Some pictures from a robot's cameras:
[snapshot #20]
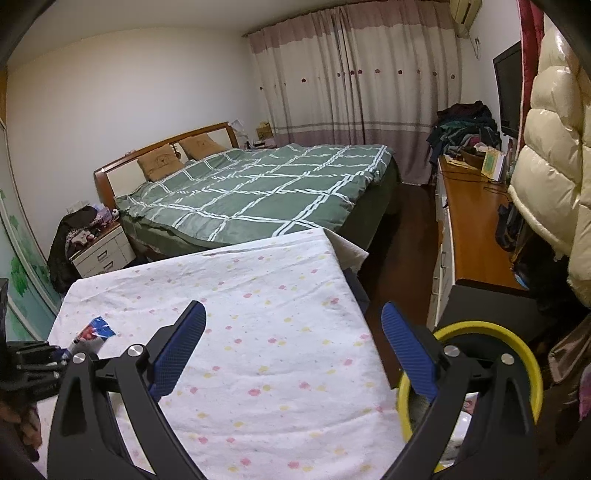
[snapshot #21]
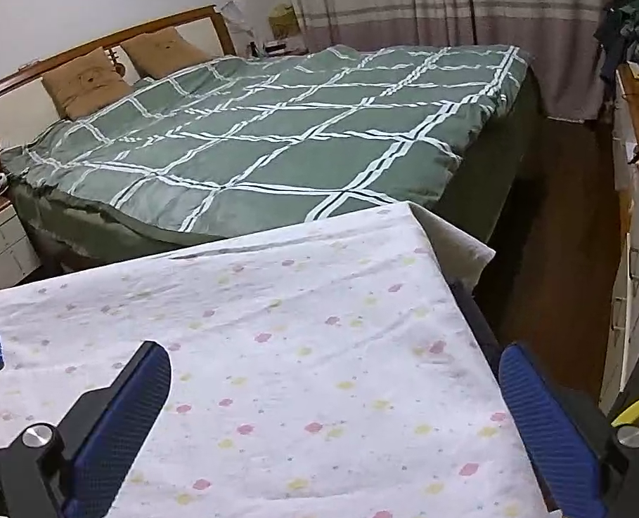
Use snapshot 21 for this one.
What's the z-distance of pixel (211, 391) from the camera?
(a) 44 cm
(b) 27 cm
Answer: b
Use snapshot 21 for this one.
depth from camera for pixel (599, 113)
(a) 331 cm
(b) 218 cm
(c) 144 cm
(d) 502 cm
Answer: b
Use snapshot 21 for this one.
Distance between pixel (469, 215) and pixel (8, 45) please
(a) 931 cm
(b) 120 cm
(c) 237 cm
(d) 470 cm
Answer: c
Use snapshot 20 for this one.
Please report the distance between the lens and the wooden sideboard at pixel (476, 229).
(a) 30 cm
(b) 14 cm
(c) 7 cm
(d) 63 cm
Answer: d
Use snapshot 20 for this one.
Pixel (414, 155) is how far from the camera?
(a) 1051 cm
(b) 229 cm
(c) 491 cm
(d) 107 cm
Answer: b
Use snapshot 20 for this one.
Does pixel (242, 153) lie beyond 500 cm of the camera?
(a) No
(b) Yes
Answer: a
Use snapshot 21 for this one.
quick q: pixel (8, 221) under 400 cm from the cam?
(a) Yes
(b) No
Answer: a
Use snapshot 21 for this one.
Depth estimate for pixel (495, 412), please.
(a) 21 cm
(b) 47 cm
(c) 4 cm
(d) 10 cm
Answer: a
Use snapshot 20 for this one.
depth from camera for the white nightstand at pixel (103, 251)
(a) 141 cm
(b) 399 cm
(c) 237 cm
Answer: a
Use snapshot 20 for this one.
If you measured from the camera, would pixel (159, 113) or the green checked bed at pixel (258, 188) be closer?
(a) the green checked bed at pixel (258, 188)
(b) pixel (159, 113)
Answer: a
